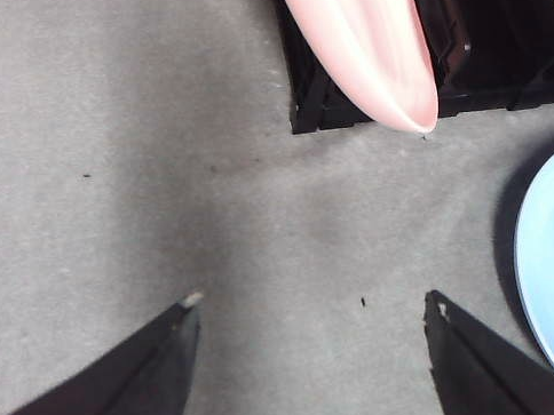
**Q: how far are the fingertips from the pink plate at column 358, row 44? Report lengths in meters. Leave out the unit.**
0.133

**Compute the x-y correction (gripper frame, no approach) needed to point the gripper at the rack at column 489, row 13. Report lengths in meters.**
right: 0.130, then up: 0.055

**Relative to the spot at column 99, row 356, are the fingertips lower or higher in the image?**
higher

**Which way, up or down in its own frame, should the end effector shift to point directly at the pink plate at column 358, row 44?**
up

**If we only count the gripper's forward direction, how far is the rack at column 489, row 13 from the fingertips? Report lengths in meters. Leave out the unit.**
0.305

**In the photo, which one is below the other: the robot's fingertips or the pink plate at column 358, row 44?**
the robot's fingertips

